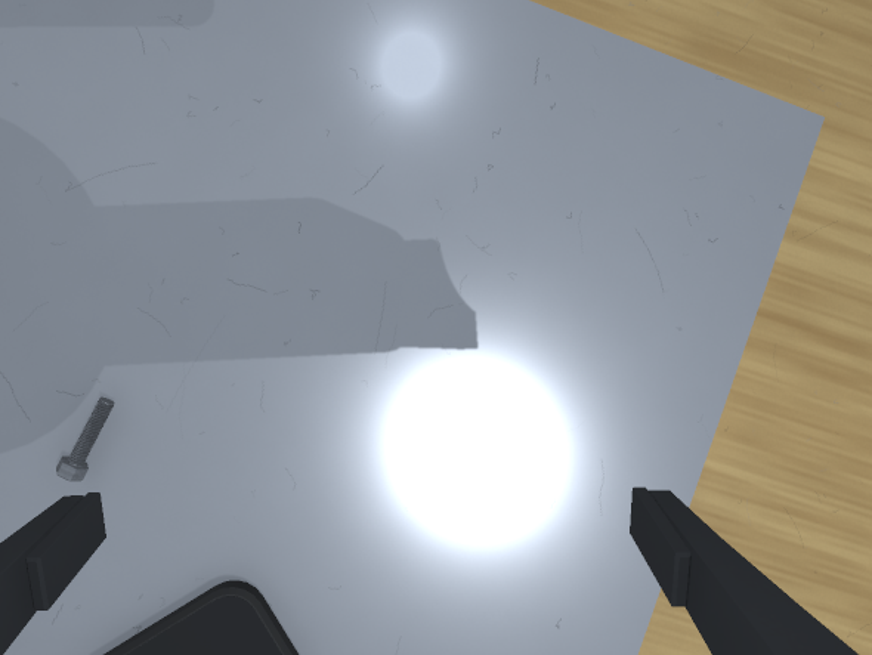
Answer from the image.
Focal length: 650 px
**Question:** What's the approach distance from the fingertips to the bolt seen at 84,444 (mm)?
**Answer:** It's 74 mm.

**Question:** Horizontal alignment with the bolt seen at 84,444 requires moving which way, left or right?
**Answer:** That's left.

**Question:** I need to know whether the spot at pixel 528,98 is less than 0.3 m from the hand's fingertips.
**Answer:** Yes

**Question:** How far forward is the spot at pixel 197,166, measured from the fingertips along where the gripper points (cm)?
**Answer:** That'd be 10.1 cm.

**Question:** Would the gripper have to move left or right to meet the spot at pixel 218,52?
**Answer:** It's left for the spot at pixel 218,52.

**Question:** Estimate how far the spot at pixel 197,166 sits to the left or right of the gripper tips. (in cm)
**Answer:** Something like 6.0 cm left.

